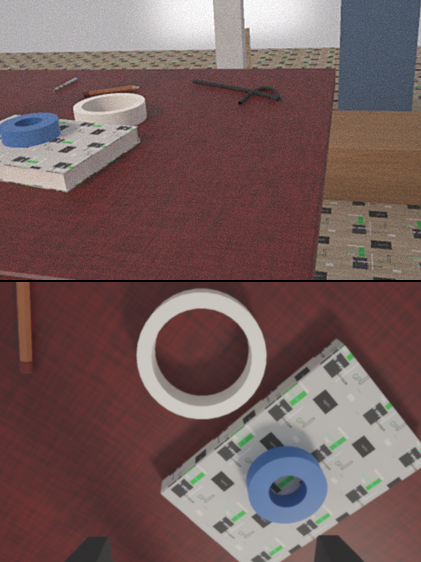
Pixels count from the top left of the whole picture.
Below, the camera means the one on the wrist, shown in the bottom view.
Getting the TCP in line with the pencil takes 14.1 centimeters to the left and 4.0 centimeters up.
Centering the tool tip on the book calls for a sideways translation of 8.6 centimeters to the right.
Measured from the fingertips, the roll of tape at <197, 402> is 21.7 centimeters away.
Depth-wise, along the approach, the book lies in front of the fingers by 21.2 centimeters.
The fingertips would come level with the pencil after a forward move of 21.8 centimeters.
